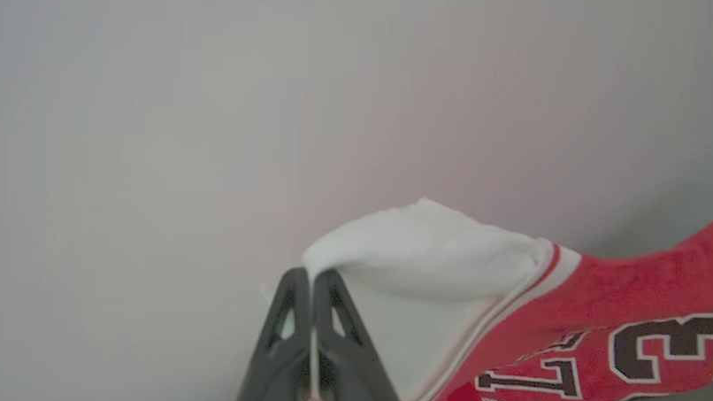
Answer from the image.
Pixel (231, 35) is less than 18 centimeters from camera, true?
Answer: No.
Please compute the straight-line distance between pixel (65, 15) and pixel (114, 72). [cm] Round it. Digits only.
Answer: 4
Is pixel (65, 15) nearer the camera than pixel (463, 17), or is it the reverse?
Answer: pixel (65, 15)
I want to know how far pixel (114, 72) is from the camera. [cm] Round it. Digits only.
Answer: 25
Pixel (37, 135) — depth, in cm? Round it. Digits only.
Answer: 26
